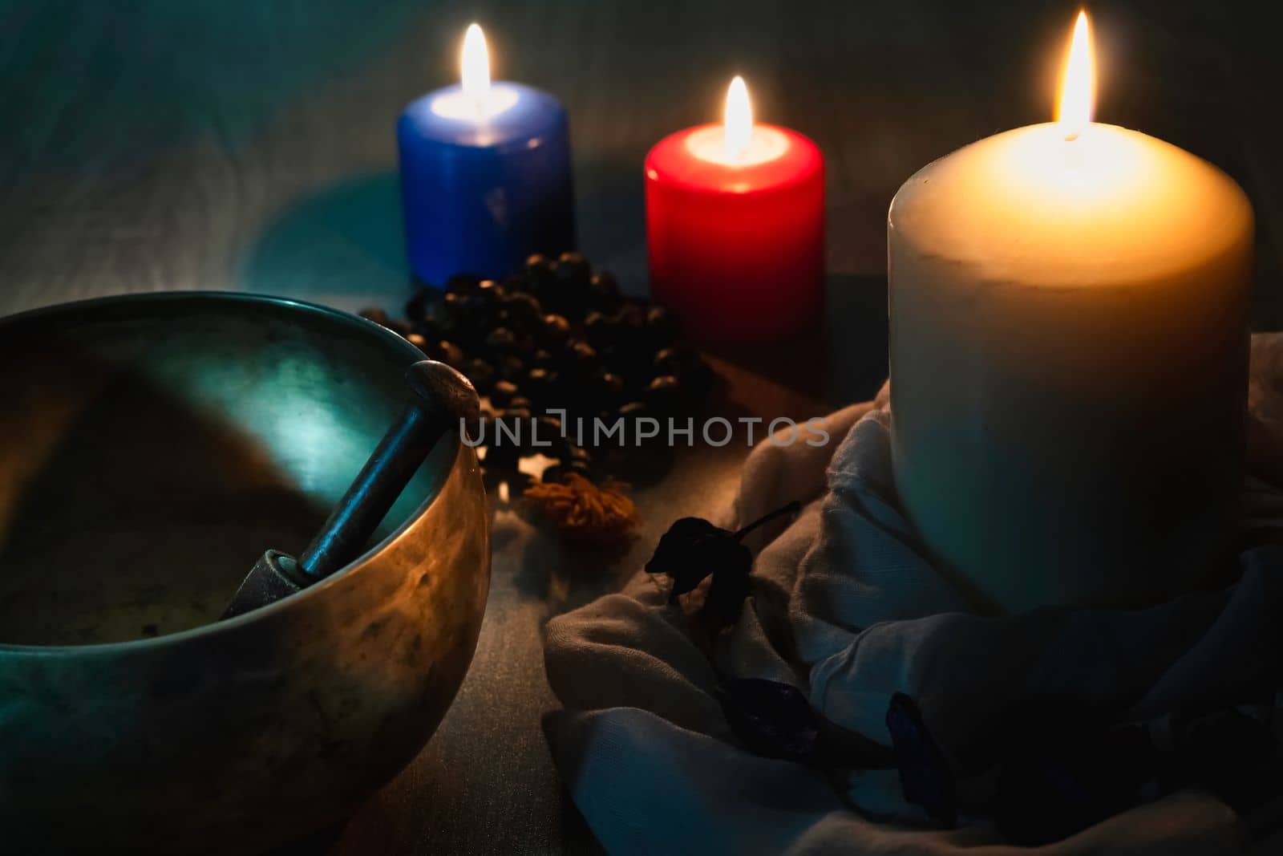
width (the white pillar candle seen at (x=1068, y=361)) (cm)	6
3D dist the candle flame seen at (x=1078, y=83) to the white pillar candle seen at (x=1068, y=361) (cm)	6
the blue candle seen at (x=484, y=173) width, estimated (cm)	5
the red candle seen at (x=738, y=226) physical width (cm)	5
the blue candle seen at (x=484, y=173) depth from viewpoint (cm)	66
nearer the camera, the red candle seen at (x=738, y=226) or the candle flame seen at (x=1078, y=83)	candle flame
